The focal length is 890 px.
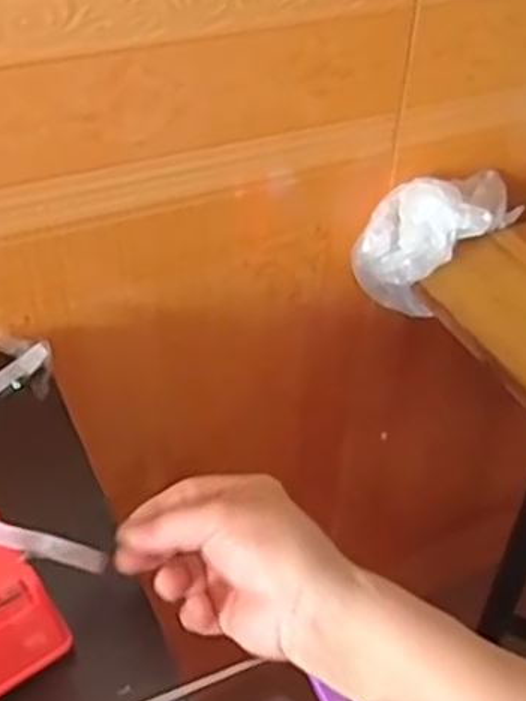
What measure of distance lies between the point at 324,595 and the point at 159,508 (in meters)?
0.11

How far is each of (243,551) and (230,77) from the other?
351mm

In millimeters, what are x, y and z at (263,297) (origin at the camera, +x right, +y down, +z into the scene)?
(1, -47, 787)

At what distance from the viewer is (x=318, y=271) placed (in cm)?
78.6

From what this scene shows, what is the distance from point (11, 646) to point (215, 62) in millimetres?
396

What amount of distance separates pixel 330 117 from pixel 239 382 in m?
0.27

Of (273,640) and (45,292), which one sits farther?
(45,292)

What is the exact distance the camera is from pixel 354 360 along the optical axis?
35.16 inches

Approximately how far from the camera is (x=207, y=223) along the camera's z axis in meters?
0.71

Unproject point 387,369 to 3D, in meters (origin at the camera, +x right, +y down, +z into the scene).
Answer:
(0.135, 0.020, 0.951)

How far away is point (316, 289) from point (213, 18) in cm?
27.8

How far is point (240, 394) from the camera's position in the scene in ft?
2.76

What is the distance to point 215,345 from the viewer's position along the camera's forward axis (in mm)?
793

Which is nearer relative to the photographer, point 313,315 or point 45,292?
point 45,292

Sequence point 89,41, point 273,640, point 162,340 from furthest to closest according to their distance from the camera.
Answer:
point 162,340
point 89,41
point 273,640

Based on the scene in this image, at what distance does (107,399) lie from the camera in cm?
75.5

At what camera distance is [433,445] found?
110.4 centimetres

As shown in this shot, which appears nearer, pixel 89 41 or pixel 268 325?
pixel 89 41

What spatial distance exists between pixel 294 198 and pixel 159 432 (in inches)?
9.71

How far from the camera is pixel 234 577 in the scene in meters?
0.43

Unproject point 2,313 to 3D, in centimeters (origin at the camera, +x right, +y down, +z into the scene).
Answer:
(-19.0, -2.7, 66.2)

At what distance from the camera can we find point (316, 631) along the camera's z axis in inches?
16.26

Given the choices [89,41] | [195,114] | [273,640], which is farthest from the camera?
[195,114]
